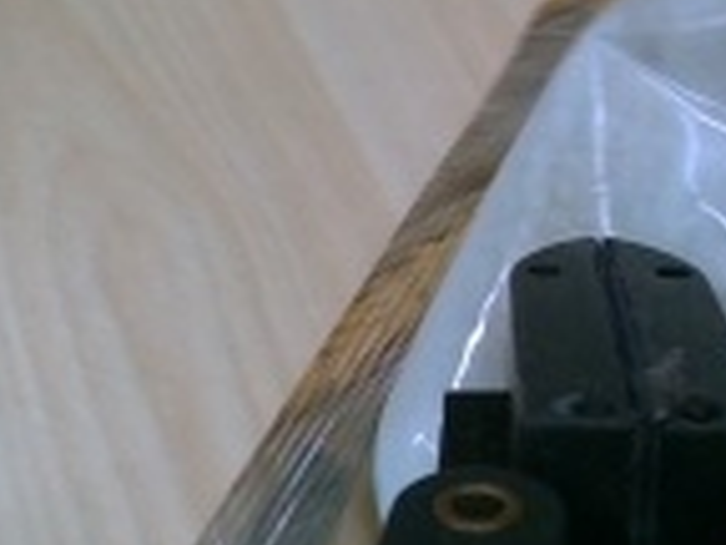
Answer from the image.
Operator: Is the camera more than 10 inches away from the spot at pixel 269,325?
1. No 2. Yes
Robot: 1
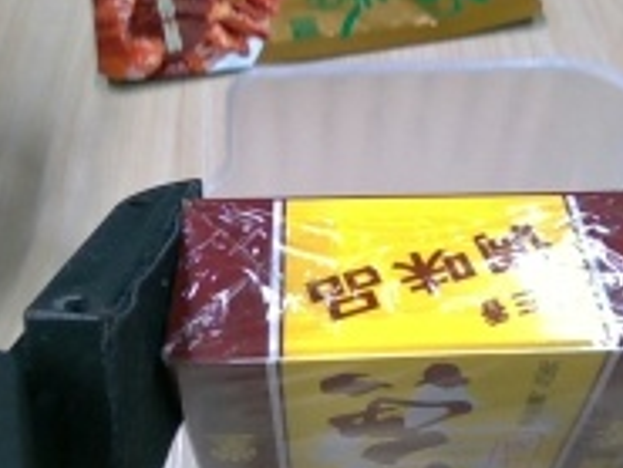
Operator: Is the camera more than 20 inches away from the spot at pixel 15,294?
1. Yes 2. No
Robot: 2
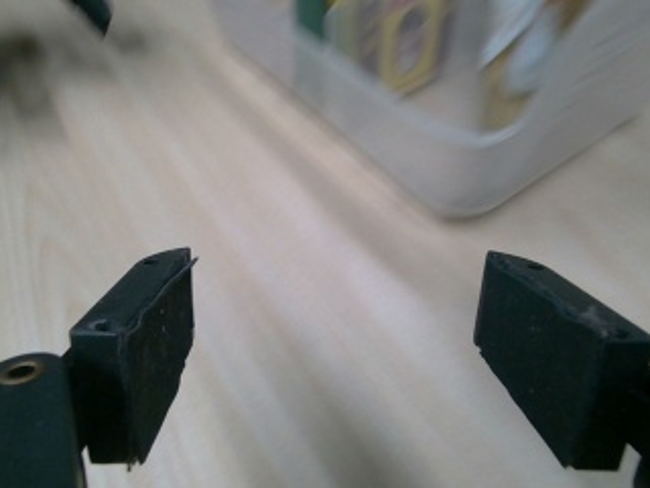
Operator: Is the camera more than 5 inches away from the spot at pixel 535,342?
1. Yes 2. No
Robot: 2
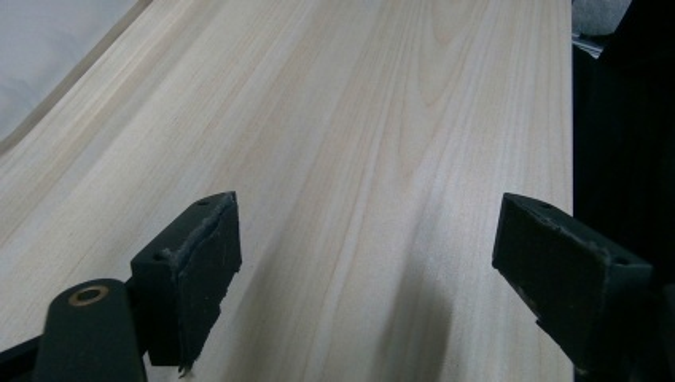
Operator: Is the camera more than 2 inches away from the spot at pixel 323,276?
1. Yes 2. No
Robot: 1
